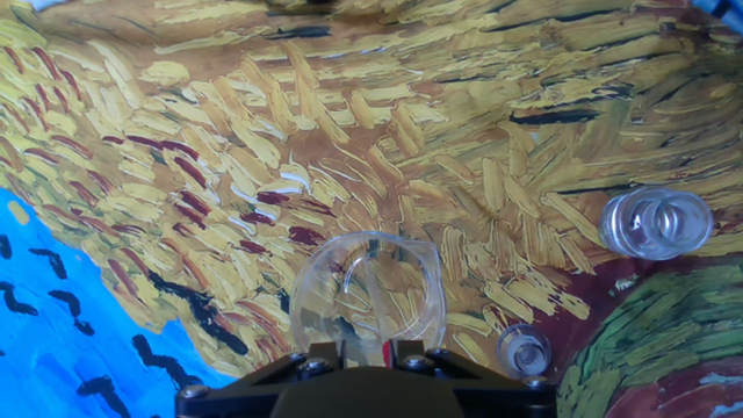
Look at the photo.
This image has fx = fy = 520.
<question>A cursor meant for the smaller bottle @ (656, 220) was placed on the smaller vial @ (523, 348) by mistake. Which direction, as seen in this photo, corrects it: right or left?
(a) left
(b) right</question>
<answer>b</answer>
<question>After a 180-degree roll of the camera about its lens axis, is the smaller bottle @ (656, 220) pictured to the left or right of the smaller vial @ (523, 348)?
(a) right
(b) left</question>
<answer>b</answer>
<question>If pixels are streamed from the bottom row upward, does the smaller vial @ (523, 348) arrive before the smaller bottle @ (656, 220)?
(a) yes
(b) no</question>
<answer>a</answer>
